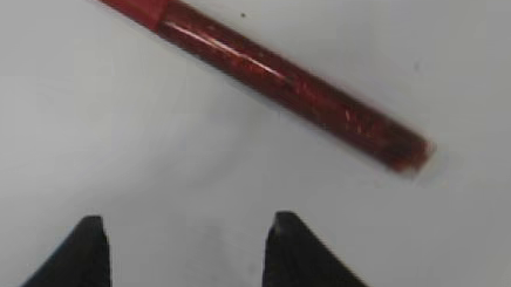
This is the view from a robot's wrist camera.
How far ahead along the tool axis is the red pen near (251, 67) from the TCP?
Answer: Approximately 77mm
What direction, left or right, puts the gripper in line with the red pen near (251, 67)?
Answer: Right
